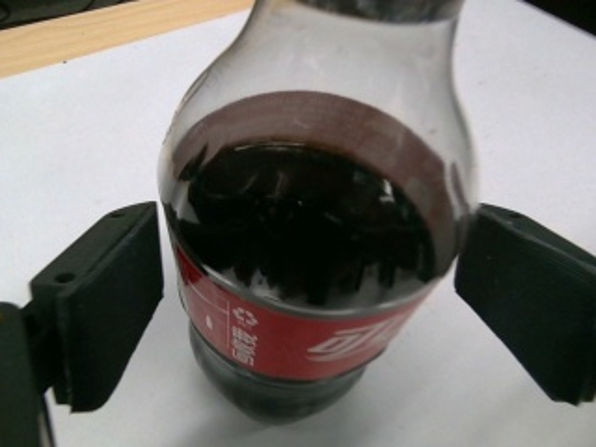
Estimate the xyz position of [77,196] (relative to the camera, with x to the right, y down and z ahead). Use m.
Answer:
(-0.109, -0.013, 0.194)

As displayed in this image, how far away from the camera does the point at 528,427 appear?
6.15 inches

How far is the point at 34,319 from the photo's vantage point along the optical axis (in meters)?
0.07

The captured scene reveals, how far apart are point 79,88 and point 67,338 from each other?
22.5 centimetres

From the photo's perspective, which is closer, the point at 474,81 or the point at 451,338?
the point at 451,338

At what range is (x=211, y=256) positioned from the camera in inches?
2.78

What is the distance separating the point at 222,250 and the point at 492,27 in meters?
0.38

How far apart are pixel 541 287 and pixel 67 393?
3.65 inches

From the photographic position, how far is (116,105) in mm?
237

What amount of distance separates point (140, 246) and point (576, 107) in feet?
1.07

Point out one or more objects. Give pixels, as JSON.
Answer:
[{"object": "shiny red film label", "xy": [298, 339]}, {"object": "clear glossy plastic bottle", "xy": [311, 213]}]

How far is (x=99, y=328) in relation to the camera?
7.3cm

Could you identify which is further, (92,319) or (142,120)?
(142,120)

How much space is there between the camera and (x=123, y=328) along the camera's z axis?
0.272 ft

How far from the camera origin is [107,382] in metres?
0.08

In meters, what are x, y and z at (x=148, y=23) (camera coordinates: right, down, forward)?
(-0.125, -0.167, 0.331)

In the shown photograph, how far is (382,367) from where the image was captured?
0.535 feet

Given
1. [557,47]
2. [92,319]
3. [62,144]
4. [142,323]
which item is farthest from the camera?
[557,47]
